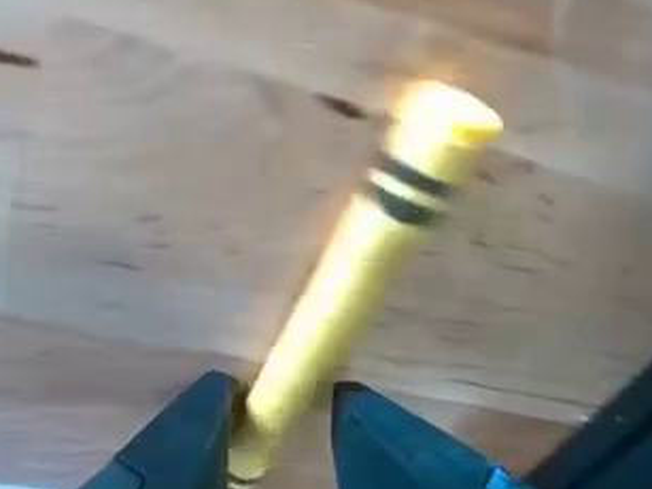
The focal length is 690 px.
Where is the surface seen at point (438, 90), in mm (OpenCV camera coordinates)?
(11, -16, 75)

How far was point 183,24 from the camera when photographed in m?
0.065

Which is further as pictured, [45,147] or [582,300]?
[582,300]

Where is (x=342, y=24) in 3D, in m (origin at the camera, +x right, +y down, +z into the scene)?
(0.001, -0.021, 0.069)

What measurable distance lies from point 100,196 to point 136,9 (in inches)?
0.84

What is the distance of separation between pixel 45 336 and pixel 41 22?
4.1cm

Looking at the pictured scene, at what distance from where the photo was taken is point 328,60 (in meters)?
0.071

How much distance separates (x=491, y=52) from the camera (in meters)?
0.074

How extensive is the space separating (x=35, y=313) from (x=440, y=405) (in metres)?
0.062

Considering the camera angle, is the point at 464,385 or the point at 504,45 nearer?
the point at 504,45

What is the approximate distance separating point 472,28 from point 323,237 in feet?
0.093

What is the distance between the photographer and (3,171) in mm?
70

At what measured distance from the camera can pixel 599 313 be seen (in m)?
0.101

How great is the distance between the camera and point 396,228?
85 millimetres

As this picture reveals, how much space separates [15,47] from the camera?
6.3cm

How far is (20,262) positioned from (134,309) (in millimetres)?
15

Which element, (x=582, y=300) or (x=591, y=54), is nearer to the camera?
(x=591, y=54)

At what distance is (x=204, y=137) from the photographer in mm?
73

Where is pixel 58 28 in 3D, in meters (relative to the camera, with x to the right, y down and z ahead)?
(-0.025, -0.020, 0.063)

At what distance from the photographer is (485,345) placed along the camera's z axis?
101mm

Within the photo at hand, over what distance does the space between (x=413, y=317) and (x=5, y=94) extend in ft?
0.191
